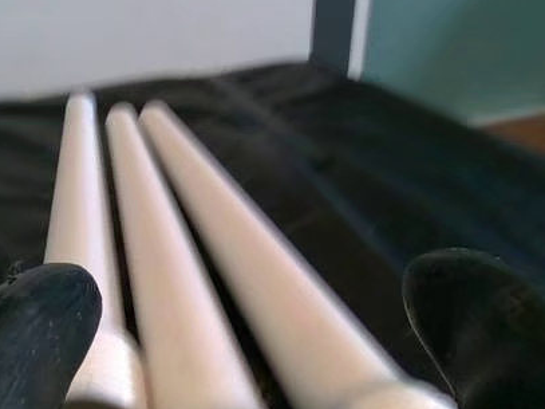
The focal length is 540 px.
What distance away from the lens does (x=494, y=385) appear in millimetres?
76

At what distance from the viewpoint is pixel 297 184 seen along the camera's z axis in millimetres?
337

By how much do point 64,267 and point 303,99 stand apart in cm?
44.9

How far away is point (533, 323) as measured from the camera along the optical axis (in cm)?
7.2

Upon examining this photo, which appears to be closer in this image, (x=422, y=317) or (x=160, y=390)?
(x=422, y=317)

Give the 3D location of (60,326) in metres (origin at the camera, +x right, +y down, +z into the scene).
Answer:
(-0.032, 0.018, 0.077)

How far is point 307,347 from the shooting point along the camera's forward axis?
0.154 meters

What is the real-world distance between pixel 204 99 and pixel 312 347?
37.5 cm

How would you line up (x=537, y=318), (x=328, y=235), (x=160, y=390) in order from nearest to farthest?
(x=537, y=318)
(x=160, y=390)
(x=328, y=235)

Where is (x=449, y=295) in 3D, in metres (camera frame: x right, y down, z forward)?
(0.027, 0.014, 0.088)

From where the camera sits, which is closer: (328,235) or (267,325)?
(267,325)

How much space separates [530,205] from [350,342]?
0.215m

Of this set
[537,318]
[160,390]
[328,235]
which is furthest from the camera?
[328,235]

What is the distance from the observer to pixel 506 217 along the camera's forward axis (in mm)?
310

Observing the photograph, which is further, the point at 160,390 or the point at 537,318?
the point at 160,390

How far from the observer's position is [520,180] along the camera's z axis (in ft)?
1.160

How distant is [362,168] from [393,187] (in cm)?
3.3

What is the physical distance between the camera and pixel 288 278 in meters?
0.186

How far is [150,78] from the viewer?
0.496 meters

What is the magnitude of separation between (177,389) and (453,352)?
0.254 feet

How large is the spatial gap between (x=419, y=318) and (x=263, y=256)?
0.106 metres

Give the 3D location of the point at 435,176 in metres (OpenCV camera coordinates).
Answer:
(0.103, -0.018, 0.359)

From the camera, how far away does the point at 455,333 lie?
0.085 meters
